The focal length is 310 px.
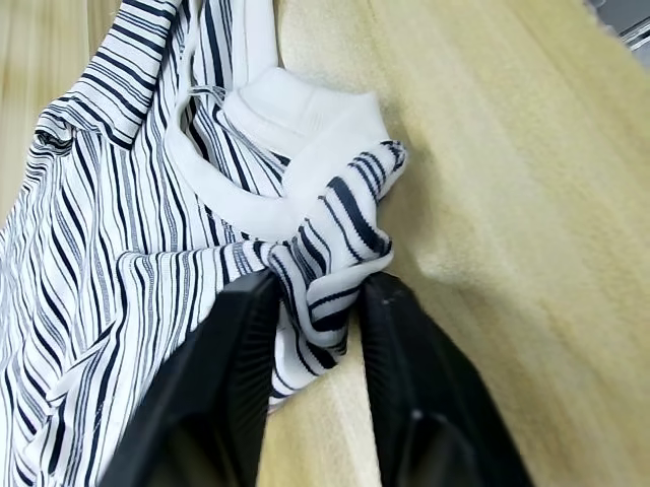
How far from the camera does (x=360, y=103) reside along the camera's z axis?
103 mm

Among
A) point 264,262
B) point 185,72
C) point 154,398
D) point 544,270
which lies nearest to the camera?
point 154,398

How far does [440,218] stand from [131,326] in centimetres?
14.6

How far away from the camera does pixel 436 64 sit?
3.79 inches

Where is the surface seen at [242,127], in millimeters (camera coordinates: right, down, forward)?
(-35, -55, 127)

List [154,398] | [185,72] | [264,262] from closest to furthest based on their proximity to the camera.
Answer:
[154,398], [264,262], [185,72]

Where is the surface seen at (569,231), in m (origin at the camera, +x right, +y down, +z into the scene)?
(0.058, -0.007, 0.074)

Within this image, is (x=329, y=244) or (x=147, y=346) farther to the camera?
(x=147, y=346)

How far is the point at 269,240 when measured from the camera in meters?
0.116

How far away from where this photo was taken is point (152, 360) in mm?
136

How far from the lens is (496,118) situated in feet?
0.280

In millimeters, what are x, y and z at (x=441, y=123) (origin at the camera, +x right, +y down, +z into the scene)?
(34, -41, 93)

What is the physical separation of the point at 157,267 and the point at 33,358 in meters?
0.136

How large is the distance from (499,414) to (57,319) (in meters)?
0.242

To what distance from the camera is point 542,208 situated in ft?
0.255

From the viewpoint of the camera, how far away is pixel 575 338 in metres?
0.072

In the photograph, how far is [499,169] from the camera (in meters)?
0.084

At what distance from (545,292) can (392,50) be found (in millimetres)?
91

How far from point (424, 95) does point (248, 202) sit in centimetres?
7.3

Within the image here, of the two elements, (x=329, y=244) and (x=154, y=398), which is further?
(x=329, y=244)

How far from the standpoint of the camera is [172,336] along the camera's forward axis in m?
0.130

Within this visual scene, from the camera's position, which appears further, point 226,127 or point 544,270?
point 226,127

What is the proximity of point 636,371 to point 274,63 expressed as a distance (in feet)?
0.508
